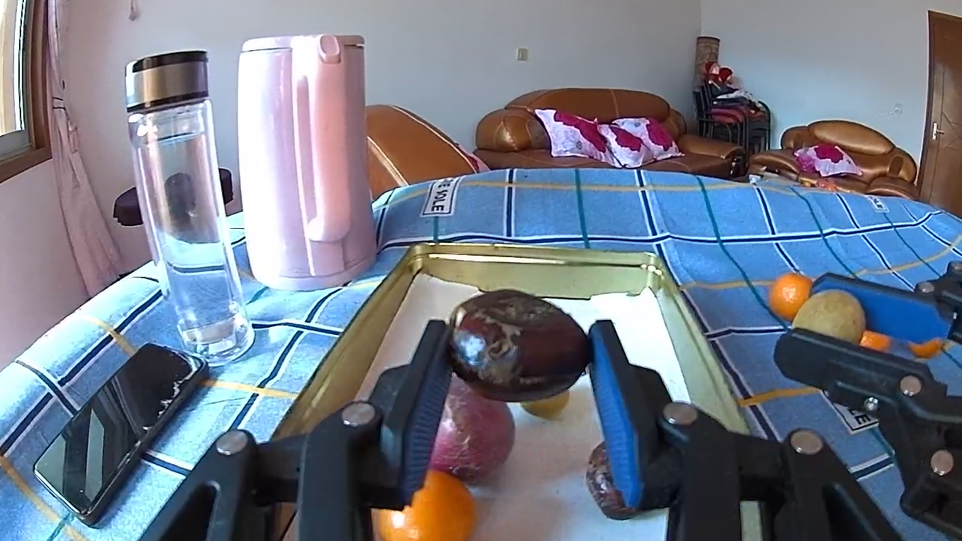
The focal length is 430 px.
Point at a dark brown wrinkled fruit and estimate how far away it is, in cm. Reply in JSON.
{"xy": [517, 347], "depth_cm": 10.3}
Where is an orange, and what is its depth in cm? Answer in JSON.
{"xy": [434, 525], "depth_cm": 12.7}
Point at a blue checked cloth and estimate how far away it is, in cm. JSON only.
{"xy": [725, 239], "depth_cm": 44.1}
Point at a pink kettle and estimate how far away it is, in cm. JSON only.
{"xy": [301, 89], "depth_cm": 29.2}
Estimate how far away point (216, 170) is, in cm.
24.9
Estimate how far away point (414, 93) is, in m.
2.52
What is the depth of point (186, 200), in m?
0.22
